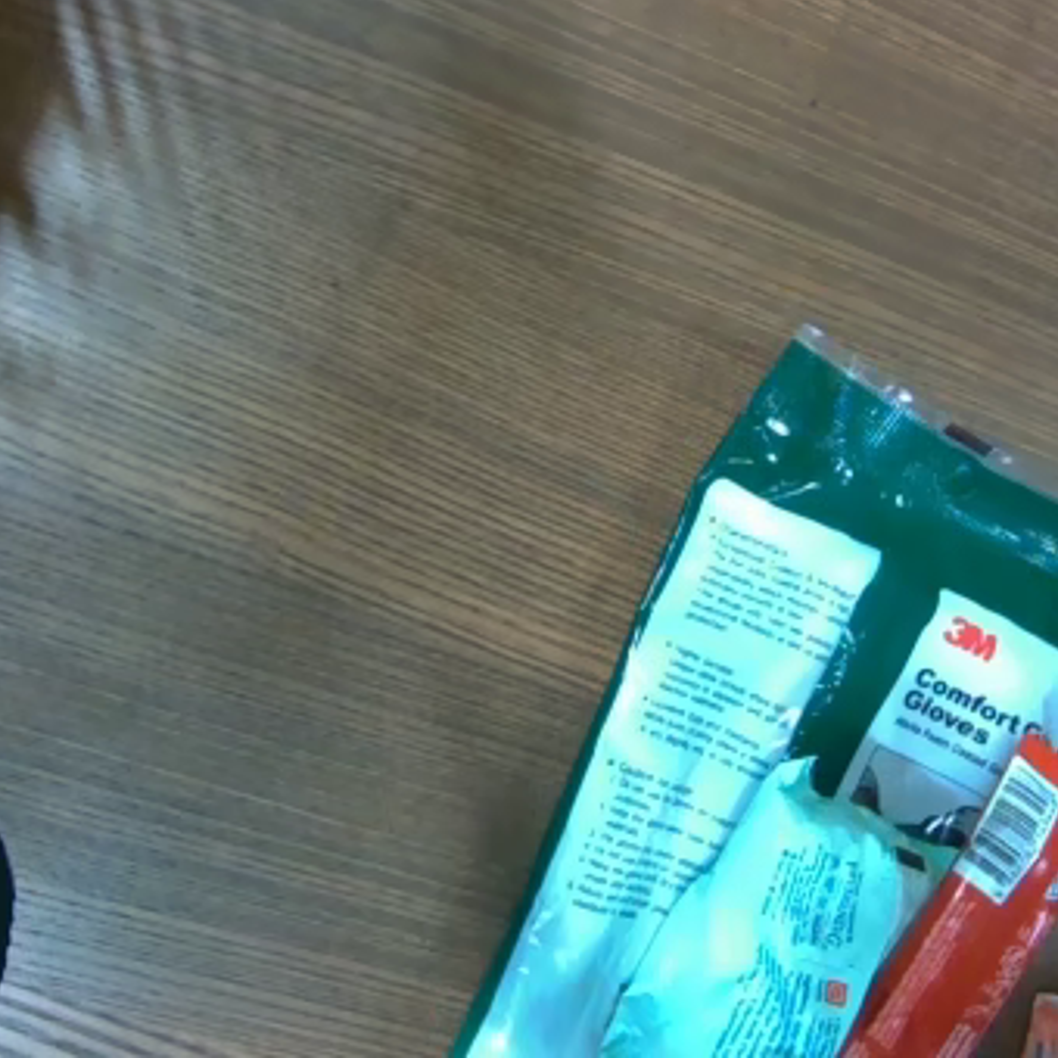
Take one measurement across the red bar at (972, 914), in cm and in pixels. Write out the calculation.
Actual size ~ 2.7 cm
Edges: (938, 893), (1034, 952)
Size in the image = sqrt((1034 - 938)**2 + (952 - 893)**2) = 113 px
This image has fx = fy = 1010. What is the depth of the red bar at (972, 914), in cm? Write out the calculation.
Distance = focal length * actual size / size in the image = 1010 * 2.7 / 113 = 24.1 cm
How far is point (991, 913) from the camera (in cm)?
23.8
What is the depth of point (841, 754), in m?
0.272
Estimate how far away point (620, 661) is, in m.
0.265
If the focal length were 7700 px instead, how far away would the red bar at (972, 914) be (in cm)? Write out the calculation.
Distance = focal length * actual size / size in the image = 7700 * 2.7 / 113 = 184.0 cm
